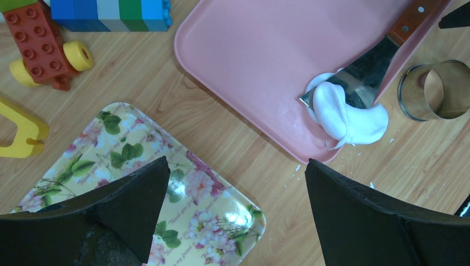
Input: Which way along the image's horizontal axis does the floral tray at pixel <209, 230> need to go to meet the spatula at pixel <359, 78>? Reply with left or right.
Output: Right.
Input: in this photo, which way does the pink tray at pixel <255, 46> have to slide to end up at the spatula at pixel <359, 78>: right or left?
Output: Right.
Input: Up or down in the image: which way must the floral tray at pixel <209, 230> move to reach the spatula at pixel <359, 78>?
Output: Up.
